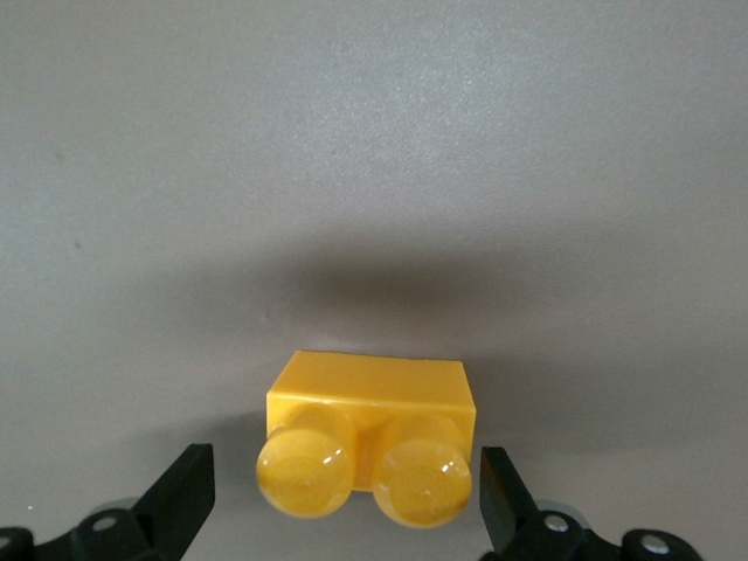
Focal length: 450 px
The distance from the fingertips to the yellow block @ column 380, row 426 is 4.3 centimeters.
